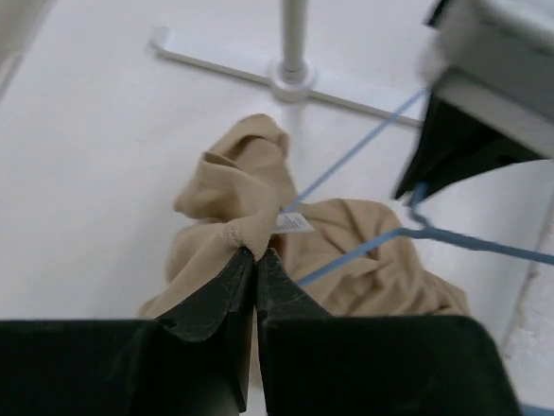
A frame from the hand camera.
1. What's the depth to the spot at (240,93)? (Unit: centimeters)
approx. 47.4 centimeters
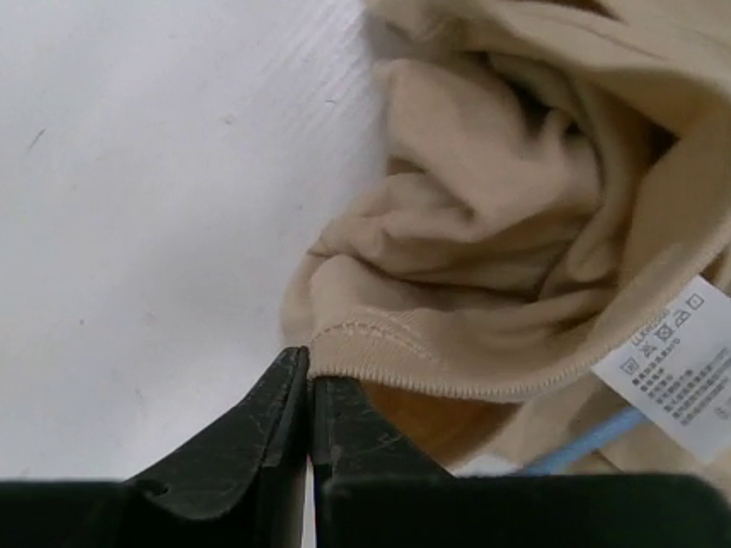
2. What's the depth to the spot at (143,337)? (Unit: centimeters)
approx. 28.0 centimeters
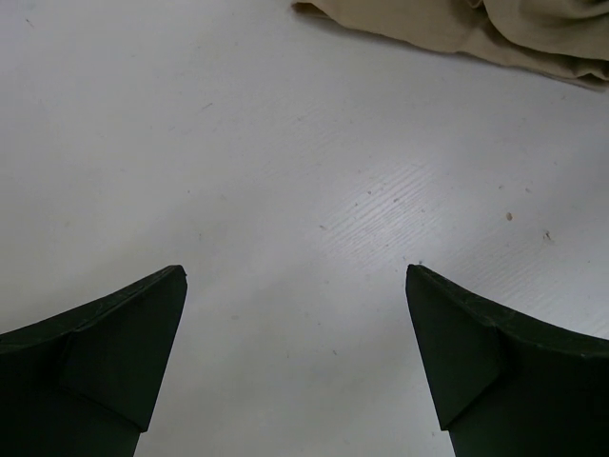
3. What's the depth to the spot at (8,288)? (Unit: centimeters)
approx. 29.0 centimeters
